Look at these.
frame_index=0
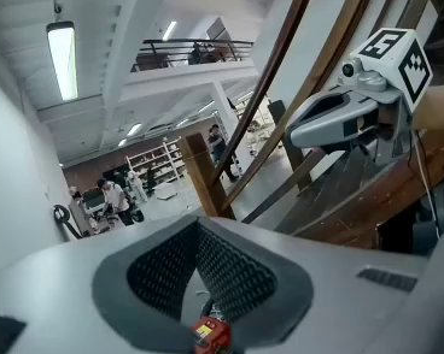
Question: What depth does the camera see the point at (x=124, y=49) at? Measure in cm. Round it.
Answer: Along the camera's viewing axis, the point at (x=124, y=49) is 133 cm out.

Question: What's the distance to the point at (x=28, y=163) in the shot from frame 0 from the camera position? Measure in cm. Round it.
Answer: The camera is separated from the point at (x=28, y=163) in the shot from frame 0 by 108 cm.

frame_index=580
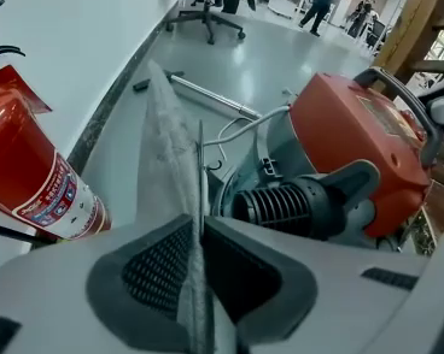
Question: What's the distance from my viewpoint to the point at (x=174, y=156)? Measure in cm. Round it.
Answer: The distance between the lens and the point at (x=174, y=156) is 13 cm.

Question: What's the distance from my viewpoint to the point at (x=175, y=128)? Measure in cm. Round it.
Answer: The point at (x=175, y=128) lies at roughly 13 cm from the camera.

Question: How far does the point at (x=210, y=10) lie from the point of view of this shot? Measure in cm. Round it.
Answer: The point at (x=210, y=10) is at a depth of 108 cm.

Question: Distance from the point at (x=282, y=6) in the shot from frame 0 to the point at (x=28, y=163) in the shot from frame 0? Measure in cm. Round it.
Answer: The distance separating the point at (x=28, y=163) in the shot from frame 0 and the point at (x=282, y=6) in the shot from frame 0 is roughly 310 cm.

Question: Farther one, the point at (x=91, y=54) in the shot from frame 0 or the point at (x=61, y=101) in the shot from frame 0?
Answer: Seen from the camera, of the point at (x=91, y=54) in the shot from frame 0 and the point at (x=61, y=101) in the shot from frame 0 the further one is the point at (x=61, y=101) in the shot from frame 0.

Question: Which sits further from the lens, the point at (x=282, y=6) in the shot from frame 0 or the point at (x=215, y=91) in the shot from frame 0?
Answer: Checking the point at (x=215, y=91) in the shot from frame 0 against the point at (x=282, y=6) in the shot from frame 0, the farther from the camera turns out to be the point at (x=215, y=91) in the shot from frame 0.

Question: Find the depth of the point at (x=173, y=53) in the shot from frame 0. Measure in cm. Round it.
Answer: The distance from the camera to the point at (x=173, y=53) in the shot from frame 0 is 343 cm.

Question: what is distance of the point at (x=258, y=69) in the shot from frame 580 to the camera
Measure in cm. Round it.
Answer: Along the camera's viewing axis, the point at (x=258, y=69) in the shot from frame 580 is 106 cm out.

